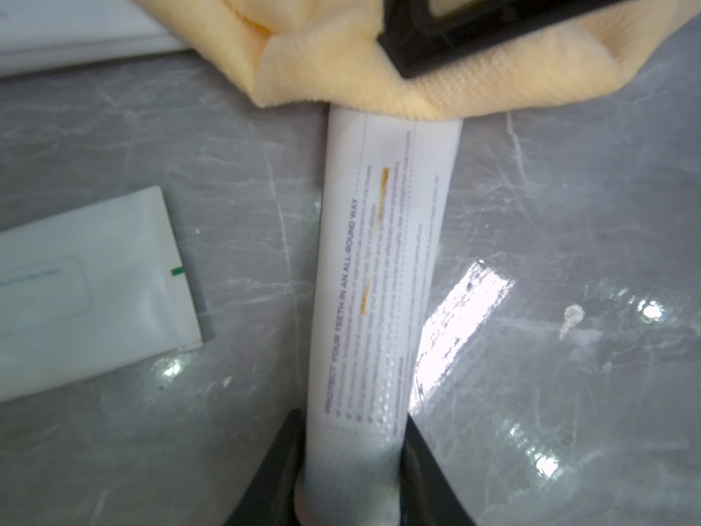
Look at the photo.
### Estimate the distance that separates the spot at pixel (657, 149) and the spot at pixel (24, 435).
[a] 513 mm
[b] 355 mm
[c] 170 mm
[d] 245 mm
d

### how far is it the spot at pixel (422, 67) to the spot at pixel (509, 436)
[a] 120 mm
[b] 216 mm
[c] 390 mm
a

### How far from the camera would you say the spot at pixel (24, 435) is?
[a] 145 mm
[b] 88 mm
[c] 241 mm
b

